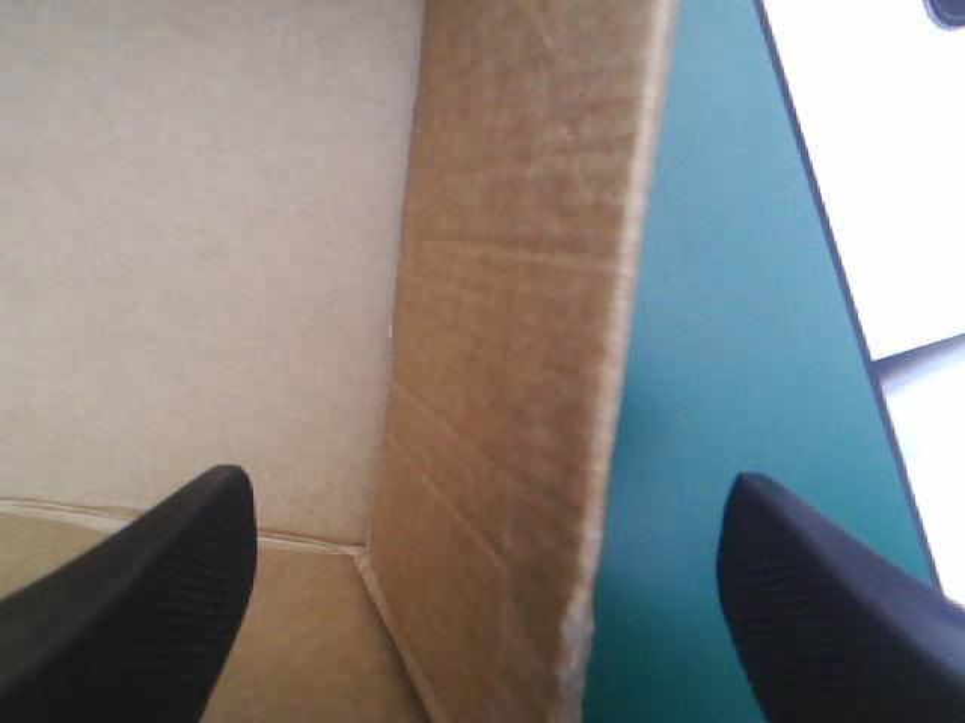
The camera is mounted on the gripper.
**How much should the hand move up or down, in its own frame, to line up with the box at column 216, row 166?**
up by 4.3 centimetres

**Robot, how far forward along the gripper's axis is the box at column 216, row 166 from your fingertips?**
9.6 centimetres

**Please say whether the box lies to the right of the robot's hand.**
no

